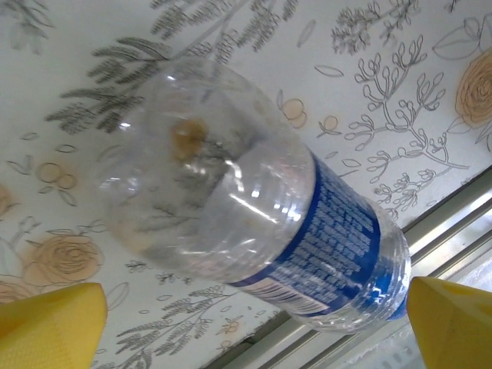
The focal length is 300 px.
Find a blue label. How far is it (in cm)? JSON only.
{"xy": [327, 263], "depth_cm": 9.4}
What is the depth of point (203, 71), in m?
0.113
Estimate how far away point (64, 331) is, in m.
0.076
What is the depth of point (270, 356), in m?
0.198
